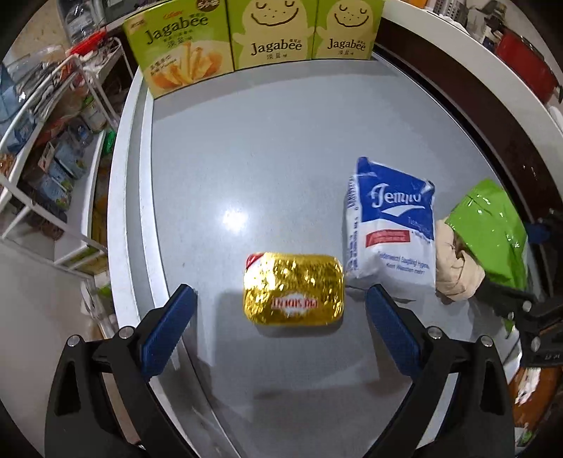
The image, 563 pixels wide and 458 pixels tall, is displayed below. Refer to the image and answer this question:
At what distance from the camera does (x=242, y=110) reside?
17.2cm

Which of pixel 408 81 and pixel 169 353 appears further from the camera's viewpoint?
pixel 408 81

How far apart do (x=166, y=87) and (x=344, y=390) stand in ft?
1.023

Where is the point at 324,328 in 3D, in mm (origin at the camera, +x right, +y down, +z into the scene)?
(24, 53, 107)

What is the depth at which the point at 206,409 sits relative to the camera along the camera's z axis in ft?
0.282

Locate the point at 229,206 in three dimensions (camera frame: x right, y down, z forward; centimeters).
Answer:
(-3.2, -1.5, 13.4)

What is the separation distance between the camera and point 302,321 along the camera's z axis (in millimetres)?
95

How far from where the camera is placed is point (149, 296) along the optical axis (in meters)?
0.107

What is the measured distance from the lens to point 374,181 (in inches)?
4.23

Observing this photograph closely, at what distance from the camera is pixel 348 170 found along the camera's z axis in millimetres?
146

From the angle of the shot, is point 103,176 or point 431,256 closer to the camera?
point 431,256

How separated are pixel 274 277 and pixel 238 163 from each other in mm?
89

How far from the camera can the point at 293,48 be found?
0.194 meters

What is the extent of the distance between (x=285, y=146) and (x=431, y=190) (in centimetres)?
10.8

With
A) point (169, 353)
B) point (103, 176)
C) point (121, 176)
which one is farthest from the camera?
point (103, 176)

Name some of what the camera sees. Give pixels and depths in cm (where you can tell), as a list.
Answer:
- crumpled beige paper [454, 268]: 9.6 cm
- gold foil packet [294, 289]: 9.9 cm
- white wire rack [46, 141]

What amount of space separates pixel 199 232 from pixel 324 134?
121 mm

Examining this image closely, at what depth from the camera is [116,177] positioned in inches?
4.85
